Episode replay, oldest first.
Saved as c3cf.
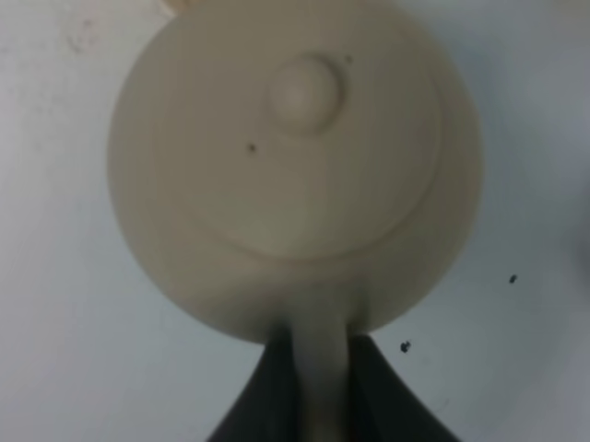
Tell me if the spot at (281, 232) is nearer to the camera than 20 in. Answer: yes
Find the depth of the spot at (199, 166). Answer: 8 in
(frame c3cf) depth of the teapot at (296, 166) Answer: 8 in
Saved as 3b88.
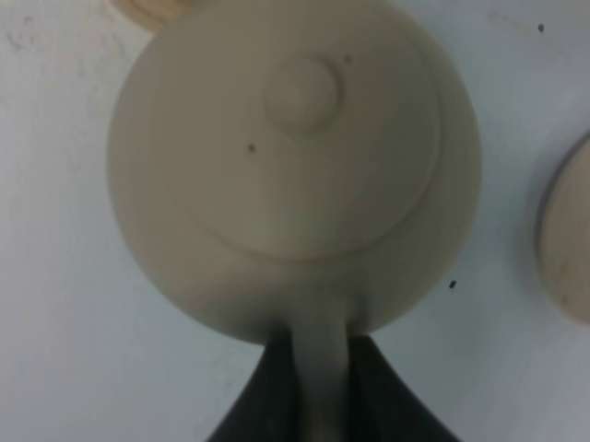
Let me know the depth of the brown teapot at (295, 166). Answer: 9 in
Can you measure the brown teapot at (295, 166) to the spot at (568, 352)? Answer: 8 in
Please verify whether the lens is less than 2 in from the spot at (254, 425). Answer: no
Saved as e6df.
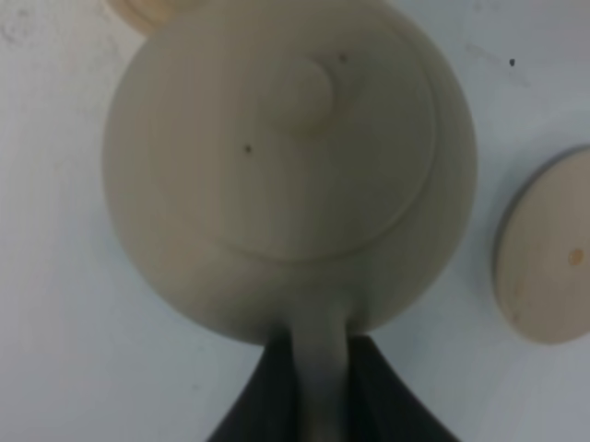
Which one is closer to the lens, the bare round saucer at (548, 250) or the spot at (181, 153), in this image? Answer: the spot at (181, 153)
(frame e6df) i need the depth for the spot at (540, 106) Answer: 11 in
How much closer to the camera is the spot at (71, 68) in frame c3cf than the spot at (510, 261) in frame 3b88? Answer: 3 in
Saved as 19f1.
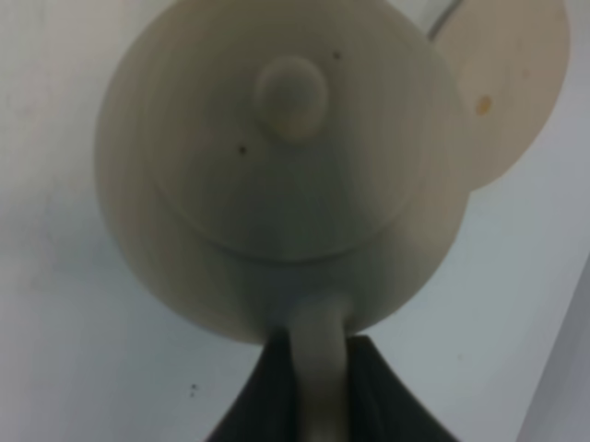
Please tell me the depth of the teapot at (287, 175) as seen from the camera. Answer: 8 in
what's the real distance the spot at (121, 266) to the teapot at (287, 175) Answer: 3 in
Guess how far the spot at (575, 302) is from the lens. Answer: 19 in
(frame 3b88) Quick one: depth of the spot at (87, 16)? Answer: 8 in
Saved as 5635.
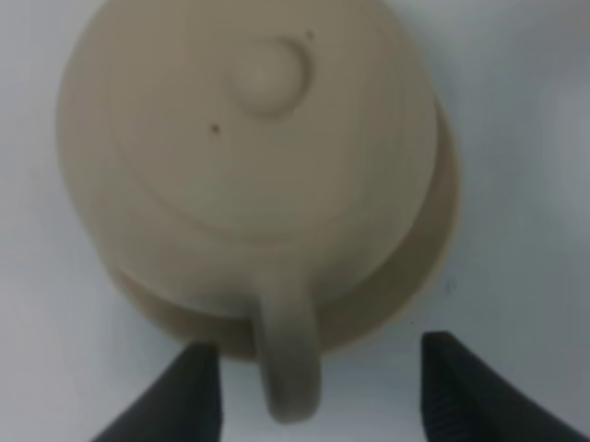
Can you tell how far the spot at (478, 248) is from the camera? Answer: 7 in
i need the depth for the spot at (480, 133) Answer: 7 in
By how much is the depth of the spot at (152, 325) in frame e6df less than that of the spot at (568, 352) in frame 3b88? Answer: 3 in
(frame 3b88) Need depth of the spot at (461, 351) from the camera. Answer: 11 in
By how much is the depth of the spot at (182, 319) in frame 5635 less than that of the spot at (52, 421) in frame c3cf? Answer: 3 in
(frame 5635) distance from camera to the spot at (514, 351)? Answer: 7 in
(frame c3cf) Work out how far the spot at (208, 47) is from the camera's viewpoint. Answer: 8 in
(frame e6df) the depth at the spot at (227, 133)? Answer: 8 in
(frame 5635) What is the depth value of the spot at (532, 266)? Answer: 7 in
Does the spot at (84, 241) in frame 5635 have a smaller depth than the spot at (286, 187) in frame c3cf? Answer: yes
